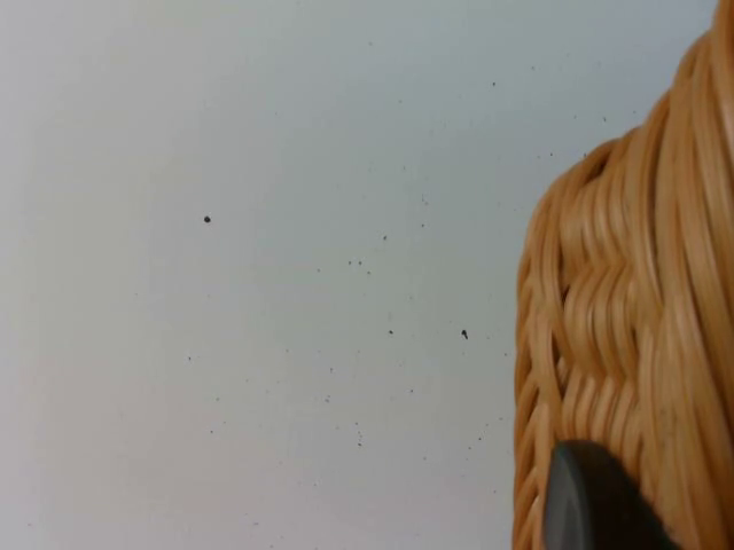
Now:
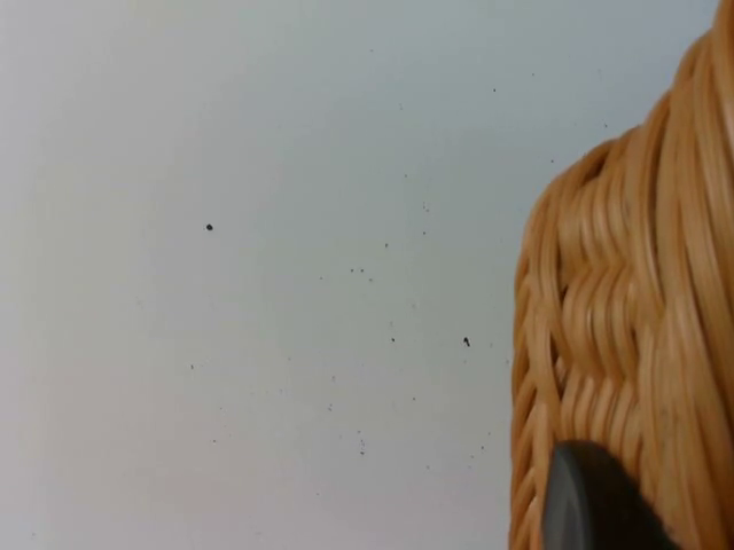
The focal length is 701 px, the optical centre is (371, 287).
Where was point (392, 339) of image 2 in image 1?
[390, 332]
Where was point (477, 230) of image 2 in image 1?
[476, 224]
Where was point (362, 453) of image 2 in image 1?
[360, 447]
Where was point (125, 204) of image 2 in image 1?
[122, 197]
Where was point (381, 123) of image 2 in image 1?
[379, 116]
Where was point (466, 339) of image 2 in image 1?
[464, 332]
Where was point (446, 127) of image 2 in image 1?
[445, 121]
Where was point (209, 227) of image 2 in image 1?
[206, 219]
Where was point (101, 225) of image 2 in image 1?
[98, 218]
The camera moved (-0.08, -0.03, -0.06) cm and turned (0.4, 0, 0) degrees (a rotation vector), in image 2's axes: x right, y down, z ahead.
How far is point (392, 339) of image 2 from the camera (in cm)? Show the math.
In image 1: (390, 332)
Lens distortion: small
With the camera's turn undone = (390, 332) rotated by (-0.4, 0, 0) degrees = (390, 337)
Parallax in x = 390 - 392 = -2 px, too small to triangulate
Depth ≈ 28.3 cm
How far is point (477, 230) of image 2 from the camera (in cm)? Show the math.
In image 1: (476, 224)
Lens distortion: small
With the camera's turn undone = (476, 224) rotated by (-0.4, 0, 0) degrees = (476, 229)
Parallax in x = 476 - 477 = -1 px, too small to triangulate
Depth ≈ 30.9 cm
